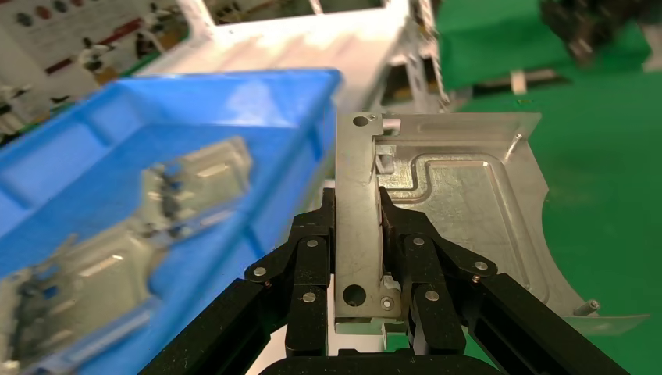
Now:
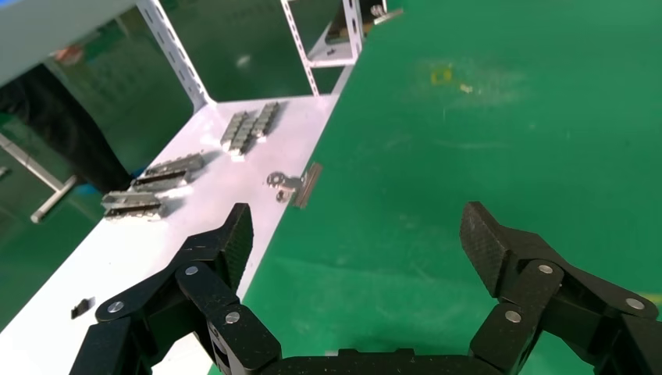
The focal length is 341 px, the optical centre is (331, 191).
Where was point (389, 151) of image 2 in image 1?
hidden
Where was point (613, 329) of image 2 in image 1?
on the gripper
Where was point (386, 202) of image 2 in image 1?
hidden
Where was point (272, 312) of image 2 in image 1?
out of view
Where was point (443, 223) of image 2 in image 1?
hidden
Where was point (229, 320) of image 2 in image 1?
on the gripper
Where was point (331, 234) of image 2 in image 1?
hidden
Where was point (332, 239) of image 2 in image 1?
hidden
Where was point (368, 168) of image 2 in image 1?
hidden
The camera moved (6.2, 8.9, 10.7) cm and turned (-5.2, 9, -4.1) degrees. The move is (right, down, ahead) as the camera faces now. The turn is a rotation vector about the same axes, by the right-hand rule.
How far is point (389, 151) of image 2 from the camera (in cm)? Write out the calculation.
Match in image 1: hidden, so can't triangulate
Depth by eye ≈ 40.7 cm
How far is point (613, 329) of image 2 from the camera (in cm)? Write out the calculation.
Match in image 1: it moves with the camera, so can't triangulate
Depth by eye ≈ 8.9 cm
